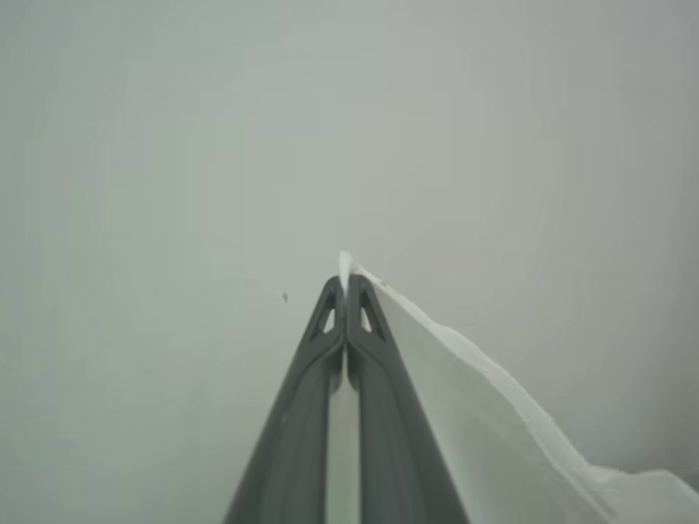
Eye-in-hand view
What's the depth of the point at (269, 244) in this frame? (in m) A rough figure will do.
Its depth is about 0.35 metres.

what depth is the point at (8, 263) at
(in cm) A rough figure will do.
The depth is 28 centimetres.

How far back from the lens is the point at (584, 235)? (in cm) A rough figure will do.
Approximately 53 centimetres.

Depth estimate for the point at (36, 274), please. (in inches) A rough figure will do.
Roughly 11 inches.

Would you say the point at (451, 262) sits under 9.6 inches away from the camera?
no

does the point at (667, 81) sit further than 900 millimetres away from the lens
no

